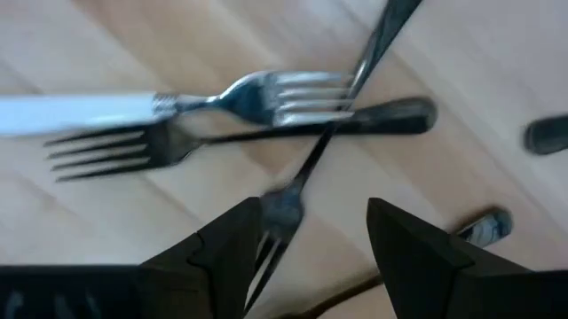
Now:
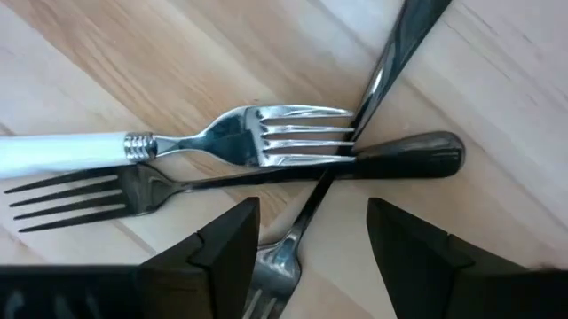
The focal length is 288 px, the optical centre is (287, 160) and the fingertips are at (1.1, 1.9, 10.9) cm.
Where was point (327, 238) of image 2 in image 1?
[327, 186]
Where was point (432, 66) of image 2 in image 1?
[413, 43]
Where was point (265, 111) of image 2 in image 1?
[279, 76]
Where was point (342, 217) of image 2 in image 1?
[339, 167]
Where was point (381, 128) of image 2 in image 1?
[371, 92]
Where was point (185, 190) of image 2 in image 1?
[206, 144]
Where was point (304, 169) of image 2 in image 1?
[309, 126]
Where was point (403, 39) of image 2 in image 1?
[388, 24]
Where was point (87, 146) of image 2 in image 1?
[117, 104]
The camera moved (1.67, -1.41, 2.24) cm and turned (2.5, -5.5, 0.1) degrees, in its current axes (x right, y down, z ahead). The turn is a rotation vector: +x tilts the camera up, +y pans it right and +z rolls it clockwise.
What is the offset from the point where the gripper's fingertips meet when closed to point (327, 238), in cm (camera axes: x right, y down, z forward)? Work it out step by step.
Same point in image 1: (327, 186)
Lens distortion: small
Corrected for the turn = (327, 186) rotated by (-2.5, 5.5, -0.1) degrees = (356, 199)
Parallax in y = 199 - 238 = -39 px
Pixels from centre = 199 - 160 = 39 px
Depth = (focal length * move down - pixels from centre * move ahead) / parallax = (288 * (-1.41) - 39 * 2.24) / (-39) = (-406.08 - 87.36) / (-39) = -493.44 / (-39) = 12.7 cm
Right of the camera = (x - centre x) * depth / focal length = (327 - 287) * 12.7 / 288 = 1.8 cm
Down from the camera = (y - centre y) * depth / focal length = (238 - 160) * 12.7 / 288 = 3.4 cm
Offset = (right, down, depth) - fingertips = (1.8, 3.4, 12.7) - (1.1, 1.9, 10.9) = (0.7, 1.5, 1.8) cm
Between the fingers? no
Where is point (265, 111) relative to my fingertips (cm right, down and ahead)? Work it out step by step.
Same point in image 1: (279, 76)
Lens distortion: small
Corrected for the turn = (279, 76) rotated by (-2.5, 5.5, -0.1) degrees = (306, 89)
Parallax in x = 306 - 265 = 41 px
Pixels from centre = 306 - 287 = 19 px
Depth = (focal length * move right - pixels from centre * move ahead) / parallax = (288 * 1.67 - 19 * 2.24) / 41 = (480.96 - 42.56) / 41 = 438.4 / 41 = 10.7 cm
Right of the camera = (x - centre x) * depth / focal length = (265 - 287) * 10.7 / 288 = -0.8 cm
Down from the camera = (y - centre y) * depth / focal length = (111 - 160) * 10.7 / 288 = -1.8 cm
Offset = (right, down, depth) - fingertips = (-0.8, -1.8, 10.7) - (1.1, 1.9, 10.9) = (-1.9, -3.7, -0.2) cm
Between the fingers? no
